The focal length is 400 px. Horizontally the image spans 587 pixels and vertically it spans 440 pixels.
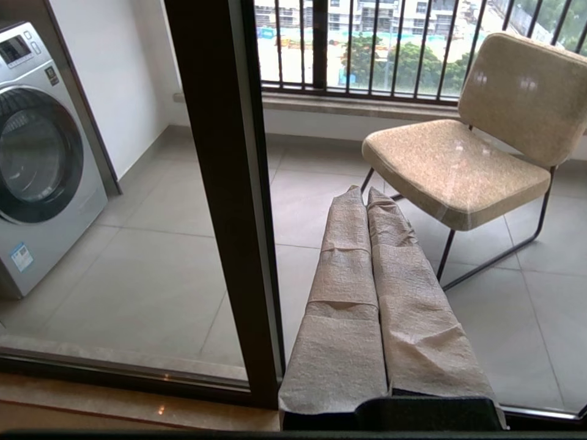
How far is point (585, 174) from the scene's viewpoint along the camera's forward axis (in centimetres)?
180.1

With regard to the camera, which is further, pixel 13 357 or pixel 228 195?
pixel 13 357

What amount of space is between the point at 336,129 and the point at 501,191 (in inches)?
40.08

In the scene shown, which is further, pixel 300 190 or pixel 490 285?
pixel 300 190

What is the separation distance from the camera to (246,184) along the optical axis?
2.096 feet

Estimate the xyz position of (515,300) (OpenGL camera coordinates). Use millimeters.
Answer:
(800, -293, -1347)

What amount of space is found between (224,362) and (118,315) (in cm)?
44.2

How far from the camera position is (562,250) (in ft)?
4.900

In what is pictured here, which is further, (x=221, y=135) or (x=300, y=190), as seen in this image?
(x=300, y=190)

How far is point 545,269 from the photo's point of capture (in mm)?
1433

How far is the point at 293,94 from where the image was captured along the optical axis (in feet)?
6.893

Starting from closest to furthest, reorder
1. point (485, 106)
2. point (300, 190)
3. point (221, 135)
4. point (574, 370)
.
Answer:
point (221, 135), point (574, 370), point (485, 106), point (300, 190)

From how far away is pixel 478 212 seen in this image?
46.47 inches

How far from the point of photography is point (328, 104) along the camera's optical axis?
200.6 centimetres

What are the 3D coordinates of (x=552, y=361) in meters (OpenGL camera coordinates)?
(0.826, -0.452, -1.174)

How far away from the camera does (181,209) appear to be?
6.021 ft

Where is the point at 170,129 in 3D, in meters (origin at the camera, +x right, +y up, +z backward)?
(-0.673, 0.494, -2.273)

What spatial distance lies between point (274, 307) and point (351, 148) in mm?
1388

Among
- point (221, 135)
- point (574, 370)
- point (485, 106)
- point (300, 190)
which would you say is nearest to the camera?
point (221, 135)

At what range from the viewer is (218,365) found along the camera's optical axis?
4.179 feet

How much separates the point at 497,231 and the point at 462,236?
152 millimetres

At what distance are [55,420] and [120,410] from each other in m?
0.173

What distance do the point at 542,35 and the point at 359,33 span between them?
0.829 m
